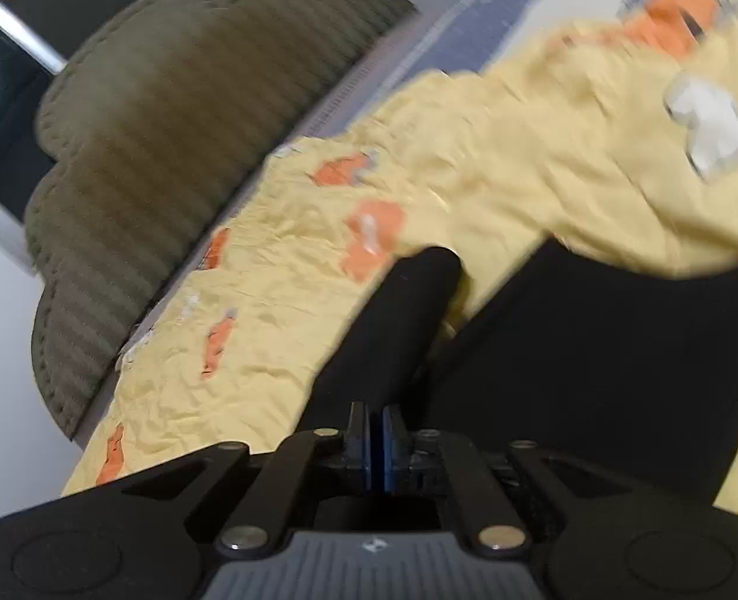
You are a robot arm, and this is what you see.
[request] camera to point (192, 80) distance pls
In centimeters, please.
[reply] 124.4 cm
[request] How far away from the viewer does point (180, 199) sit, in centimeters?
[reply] 127.7 cm
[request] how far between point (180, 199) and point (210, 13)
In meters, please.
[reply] 0.695 m
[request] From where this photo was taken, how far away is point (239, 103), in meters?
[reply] 1.334 m
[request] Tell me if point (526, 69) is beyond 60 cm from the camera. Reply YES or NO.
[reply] NO
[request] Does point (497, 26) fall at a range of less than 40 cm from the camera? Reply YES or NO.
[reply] NO
